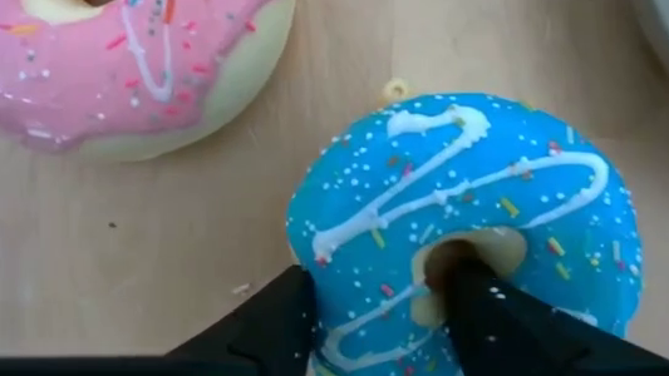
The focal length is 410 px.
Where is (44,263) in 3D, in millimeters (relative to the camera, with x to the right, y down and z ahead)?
(-71, 19, 99)

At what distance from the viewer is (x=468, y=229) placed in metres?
0.078

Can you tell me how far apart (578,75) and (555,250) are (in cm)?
4.9

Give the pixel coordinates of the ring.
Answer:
[364, 247]

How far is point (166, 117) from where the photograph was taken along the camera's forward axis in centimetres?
9.4

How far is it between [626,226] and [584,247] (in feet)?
0.037

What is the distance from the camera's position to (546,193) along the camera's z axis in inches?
3.00

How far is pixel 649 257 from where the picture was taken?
10.2 cm

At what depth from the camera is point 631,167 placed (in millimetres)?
101

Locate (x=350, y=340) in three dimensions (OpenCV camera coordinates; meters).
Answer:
(0.003, 0.032, 0.084)

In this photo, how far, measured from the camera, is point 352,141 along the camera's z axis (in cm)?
8.2

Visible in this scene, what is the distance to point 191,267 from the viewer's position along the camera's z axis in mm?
102

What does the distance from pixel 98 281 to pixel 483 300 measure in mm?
90

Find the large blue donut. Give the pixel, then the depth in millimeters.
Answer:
(465,241), 87 millimeters

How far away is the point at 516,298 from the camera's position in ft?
0.250

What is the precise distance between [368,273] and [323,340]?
19mm
